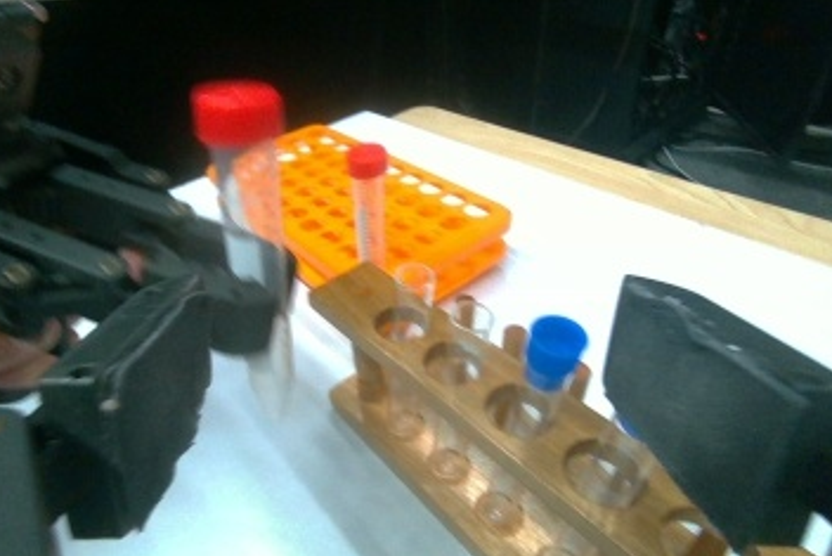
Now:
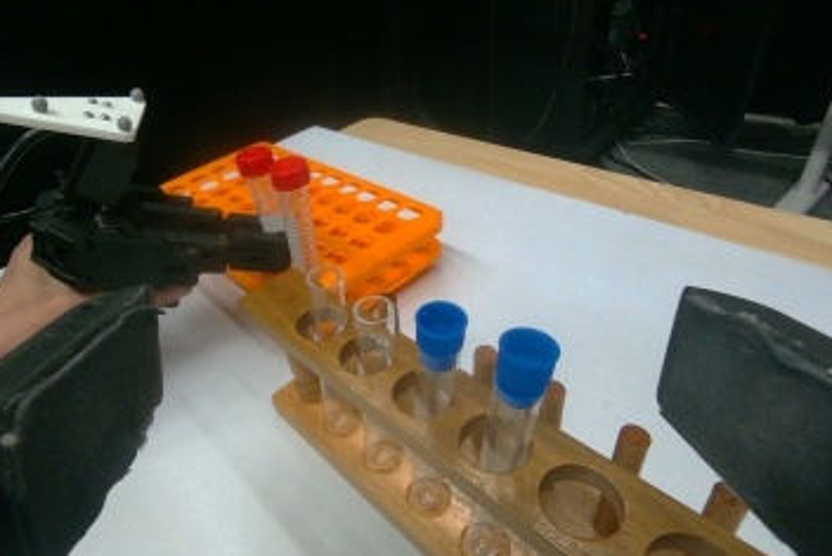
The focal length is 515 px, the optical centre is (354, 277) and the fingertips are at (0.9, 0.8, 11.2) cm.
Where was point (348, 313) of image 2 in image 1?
[434, 315]
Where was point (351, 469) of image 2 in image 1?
[412, 474]
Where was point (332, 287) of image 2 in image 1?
[418, 287]
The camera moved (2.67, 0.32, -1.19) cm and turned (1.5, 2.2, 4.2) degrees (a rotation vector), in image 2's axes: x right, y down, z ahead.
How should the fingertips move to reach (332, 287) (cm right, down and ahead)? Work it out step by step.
In image 1: (418, 287)
Lens distortion: small
Corrected for the turn = (418, 287) rotated by (-1.5, -2.2, -4.2) degrees = (399, 296)
Parallax in x = 399 - 332 = 67 px
Pixels from centre = 399 - 354 = 45 px
Depth = (focal length · move right - pixels from centre · move ahead) / parallax = (515 · 2.67 - 45 · (-1.19)) / 67 = (1375.05 - (-53.55)) / 67 = 1428.6 / 67 = 21.3 cm
Right of the camera = (x - centre x) · depth / focal length = (332 - 354) · 21.3 / 515 = -0.9 cm
Down from the camera = (y - centre y) · depth / focal length = (287 - 277) · 21.3 / 515 = 0.4 cm
From the fingertips = (right, down, depth) - fingertips = (-0.9, 0.4, 21.3) - (0.9, 0.8, 11.2) = (-1.8, -0.4, 10.1) cm
Between the fingers? no
